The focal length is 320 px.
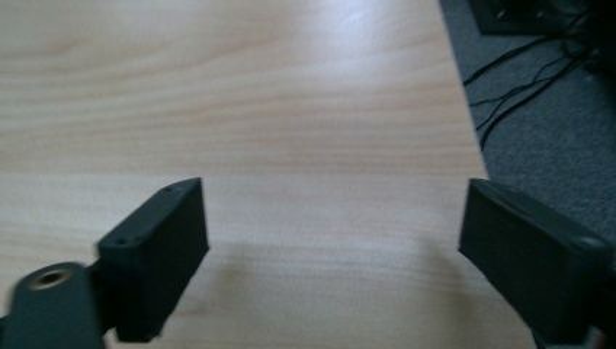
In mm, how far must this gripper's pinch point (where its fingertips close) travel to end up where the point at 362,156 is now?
26

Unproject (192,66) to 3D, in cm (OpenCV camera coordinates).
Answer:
(-5.9, -5.5, 16.1)

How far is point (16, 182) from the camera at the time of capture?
5.11 inches

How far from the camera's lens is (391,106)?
0.142 meters

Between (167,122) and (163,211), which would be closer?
(163,211)

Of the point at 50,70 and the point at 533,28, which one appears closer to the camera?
the point at 50,70

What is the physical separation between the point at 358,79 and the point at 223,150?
72 millimetres

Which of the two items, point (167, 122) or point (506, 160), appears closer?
point (167, 122)

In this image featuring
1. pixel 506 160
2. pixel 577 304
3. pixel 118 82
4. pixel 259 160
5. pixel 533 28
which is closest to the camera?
pixel 577 304

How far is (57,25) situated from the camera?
182 mm

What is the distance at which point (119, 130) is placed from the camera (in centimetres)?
14.2

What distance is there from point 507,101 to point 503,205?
3.925 feet

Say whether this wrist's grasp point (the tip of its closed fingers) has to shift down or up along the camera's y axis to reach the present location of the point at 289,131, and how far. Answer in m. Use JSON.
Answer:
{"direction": "up", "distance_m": 0.025}

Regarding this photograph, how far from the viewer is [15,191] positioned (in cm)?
12.8

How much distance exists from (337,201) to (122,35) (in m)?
0.155

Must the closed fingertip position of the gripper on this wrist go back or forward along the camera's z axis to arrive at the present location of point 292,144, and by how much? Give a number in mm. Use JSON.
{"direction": "forward", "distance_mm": 22}

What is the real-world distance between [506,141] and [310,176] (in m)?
1.062

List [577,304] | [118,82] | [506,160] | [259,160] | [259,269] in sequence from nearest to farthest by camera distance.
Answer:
[577,304], [259,269], [259,160], [118,82], [506,160]

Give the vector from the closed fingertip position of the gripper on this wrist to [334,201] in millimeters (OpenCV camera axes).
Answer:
(2, 4, 8)

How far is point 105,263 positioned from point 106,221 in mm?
68

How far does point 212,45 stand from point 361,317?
149 millimetres

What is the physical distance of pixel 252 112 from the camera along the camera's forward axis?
5.66 inches

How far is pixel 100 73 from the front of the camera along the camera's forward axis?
0.527 feet

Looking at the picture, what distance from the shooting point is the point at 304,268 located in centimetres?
10.8

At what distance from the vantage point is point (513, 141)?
0.980 meters

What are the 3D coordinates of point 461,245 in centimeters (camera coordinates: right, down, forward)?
(5.3, 2.5, 10.9)

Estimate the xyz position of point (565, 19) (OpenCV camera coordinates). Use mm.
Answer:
(1007, -602, 1223)
